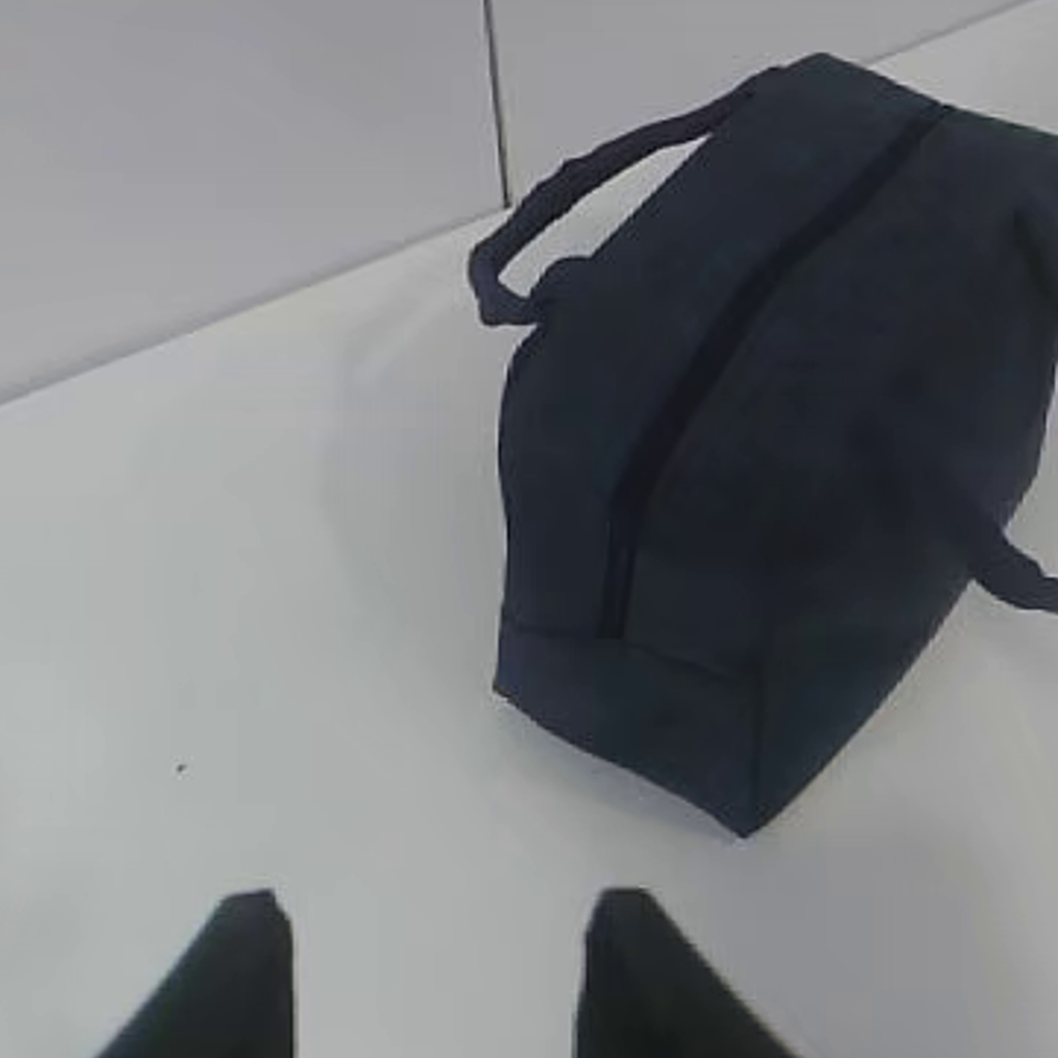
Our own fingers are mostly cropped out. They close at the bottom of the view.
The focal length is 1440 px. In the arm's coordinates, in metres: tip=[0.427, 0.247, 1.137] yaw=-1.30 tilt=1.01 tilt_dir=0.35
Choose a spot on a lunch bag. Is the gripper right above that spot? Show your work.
Lunch bag: at (801, 426)
Going straight down, the gripper lands: below the image
Error right in the image ~ 0.091 m
Error up in the image ~ 0.263 m
Image right, in the arm's axes = (cos(yaw), sin(yaw)) = (cos(-1.30), sin(-1.30)) = (0.267, -0.964)
Image up, in the arm's axes = (-sin(yaw), cos(yaw)) = (0.964, 0.267)
Move = error right * image right + error up * image up = 0.091 * (0.267, -0.964) + 0.263 * (0.964, 0.267) = (0.278, -0.018) m
Target = tip + move = (0.427, 0.247) + (0.278, -0.018) = (0.705, 0.229) m
Length of the move = sqrt(0.278**2 + (-0.018)**2) = 0.279 m
Lined up (within 0.02 m)? 0.279 >= 0.02, so no
